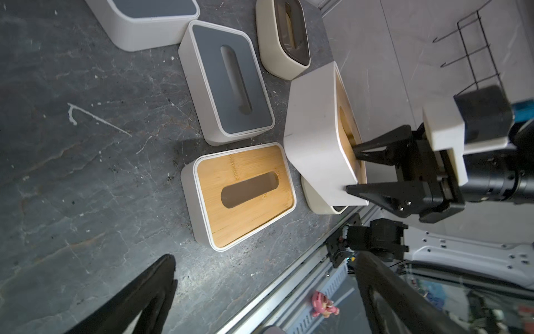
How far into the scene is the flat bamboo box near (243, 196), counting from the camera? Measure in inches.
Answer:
Approx. 11.1 inches.
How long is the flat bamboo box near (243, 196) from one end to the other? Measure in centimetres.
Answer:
Approx. 18.4 centimetres.
